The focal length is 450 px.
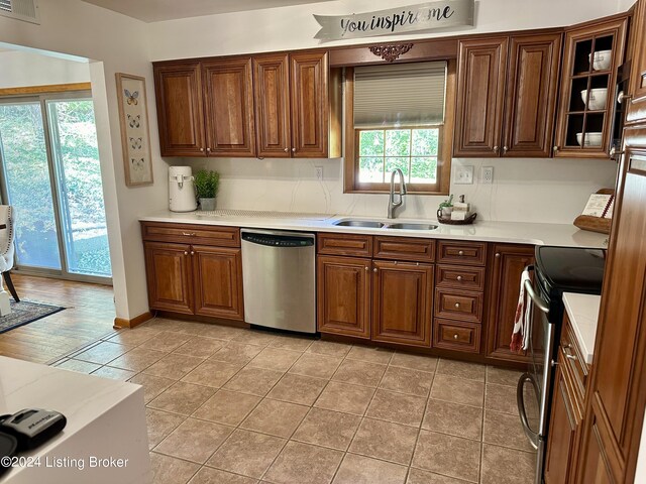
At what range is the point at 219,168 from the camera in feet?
13.9

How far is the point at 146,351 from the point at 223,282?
30.5 inches

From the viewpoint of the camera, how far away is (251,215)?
388cm

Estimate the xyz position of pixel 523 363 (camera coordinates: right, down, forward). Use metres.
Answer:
(1.34, 0.81, 3.03)

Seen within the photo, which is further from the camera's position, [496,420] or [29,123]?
[29,123]

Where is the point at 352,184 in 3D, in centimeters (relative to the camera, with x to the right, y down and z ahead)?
(25, -49, 382)

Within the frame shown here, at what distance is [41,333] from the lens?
148 inches

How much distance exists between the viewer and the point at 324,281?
11.1ft

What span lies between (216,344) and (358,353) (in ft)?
3.62

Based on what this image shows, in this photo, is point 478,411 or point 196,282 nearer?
point 478,411

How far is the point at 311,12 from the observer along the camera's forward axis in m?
3.43

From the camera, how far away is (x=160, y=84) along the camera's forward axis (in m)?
3.92

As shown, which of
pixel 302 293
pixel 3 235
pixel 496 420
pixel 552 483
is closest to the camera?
pixel 552 483

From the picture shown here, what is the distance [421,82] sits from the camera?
3.44 metres

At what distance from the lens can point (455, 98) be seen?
123 inches

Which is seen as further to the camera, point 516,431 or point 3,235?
point 3,235

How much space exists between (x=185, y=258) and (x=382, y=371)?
74.0 inches

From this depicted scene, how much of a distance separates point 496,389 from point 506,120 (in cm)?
176

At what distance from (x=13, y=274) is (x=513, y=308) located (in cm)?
563

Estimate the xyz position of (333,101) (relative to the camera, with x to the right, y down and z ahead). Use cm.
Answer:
(8, -110, 352)

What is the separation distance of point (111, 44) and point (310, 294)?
8.16 ft

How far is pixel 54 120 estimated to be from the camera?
488cm

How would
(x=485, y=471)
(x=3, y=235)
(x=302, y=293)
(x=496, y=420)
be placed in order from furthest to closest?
(x=3, y=235)
(x=302, y=293)
(x=496, y=420)
(x=485, y=471)
